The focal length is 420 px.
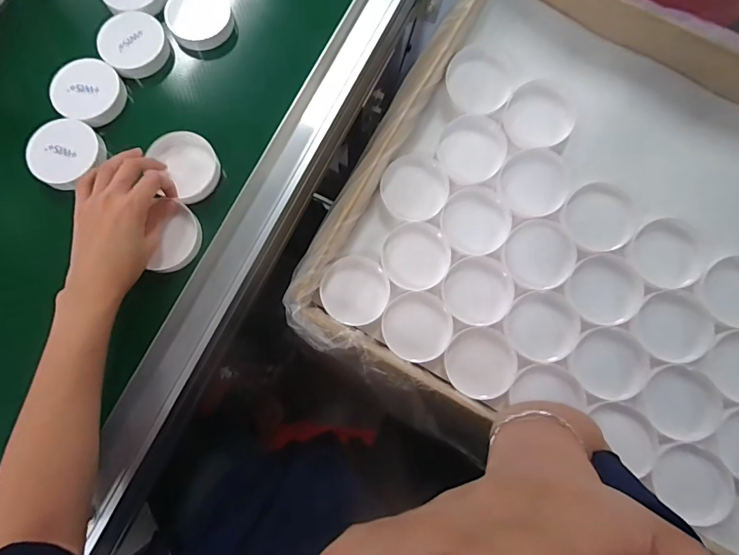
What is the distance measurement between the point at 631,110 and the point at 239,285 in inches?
18.82

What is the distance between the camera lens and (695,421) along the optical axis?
0.463 metres

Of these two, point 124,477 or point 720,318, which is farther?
point 720,318

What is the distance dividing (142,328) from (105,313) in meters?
0.071

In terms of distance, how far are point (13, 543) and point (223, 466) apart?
0.894 feet

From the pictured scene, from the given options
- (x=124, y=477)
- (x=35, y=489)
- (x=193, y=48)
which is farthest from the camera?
(x=193, y=48)

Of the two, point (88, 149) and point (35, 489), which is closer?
point (35, 489)

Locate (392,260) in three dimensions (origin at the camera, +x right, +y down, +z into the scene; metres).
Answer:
(0.026, -0.020, 0.491)

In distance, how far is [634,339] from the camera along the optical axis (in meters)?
0.469

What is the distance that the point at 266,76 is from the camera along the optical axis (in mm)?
659

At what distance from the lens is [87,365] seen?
14.34 inches

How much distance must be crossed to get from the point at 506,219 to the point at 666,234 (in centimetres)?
17.5

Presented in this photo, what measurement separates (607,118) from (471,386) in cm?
34.2

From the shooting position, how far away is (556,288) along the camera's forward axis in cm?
48.4

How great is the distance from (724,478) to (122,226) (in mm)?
645

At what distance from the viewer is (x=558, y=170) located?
49.6 centimetres

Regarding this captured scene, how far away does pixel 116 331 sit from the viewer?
1.452 ft

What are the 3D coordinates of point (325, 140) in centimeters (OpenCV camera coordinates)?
(-5.2, -16.1, 49.7)

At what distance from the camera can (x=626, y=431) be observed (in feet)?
1.500

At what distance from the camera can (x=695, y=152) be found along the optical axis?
483 mm

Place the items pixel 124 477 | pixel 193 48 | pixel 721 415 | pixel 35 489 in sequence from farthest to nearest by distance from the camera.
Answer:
1. pixel 193 48
2. pixel 721 415
3. pixel 124 477
4. pixel 35 489

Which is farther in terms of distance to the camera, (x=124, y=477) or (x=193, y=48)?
(x=193, y=48)

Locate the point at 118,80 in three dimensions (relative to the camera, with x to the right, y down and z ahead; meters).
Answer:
(-0.291, -0.228, 0.480)
